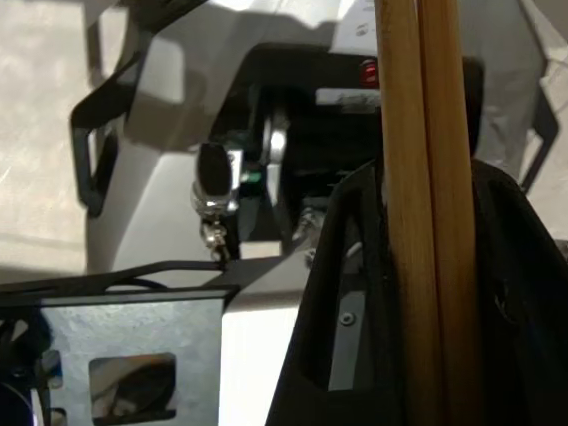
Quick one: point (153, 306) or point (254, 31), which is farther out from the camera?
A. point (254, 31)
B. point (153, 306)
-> A. point (254, 31)
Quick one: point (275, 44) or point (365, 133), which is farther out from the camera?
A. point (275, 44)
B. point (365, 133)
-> B. point (365, 133)
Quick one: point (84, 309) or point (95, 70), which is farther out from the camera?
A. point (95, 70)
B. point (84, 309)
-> A. point (95, 70)
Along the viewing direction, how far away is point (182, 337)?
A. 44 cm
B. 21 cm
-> A. 44 cm
